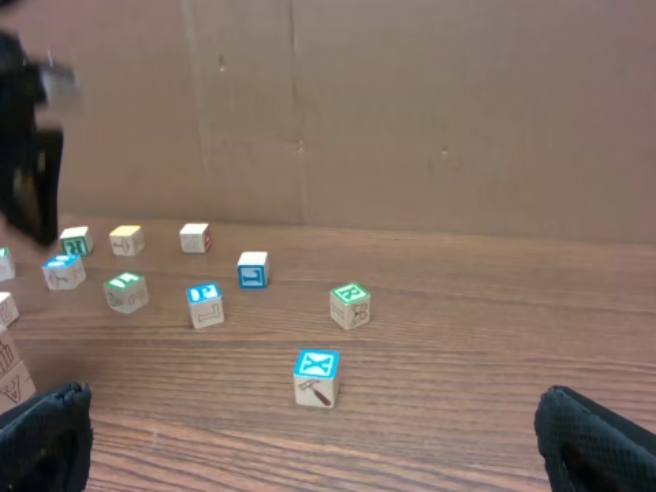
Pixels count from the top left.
Input: If the image were mirrored left-to-right, which side would the green-faced cube at column 127, row 295 be on relative to the blue-faced cube at column 316, row 371, left or right?
Output: right
Input: Poking the green-faced cube at column 127, row 295 so it drifts toward the blue-faced cube at column 316, row 371: right or left side, as the camera sees it?
Output: left
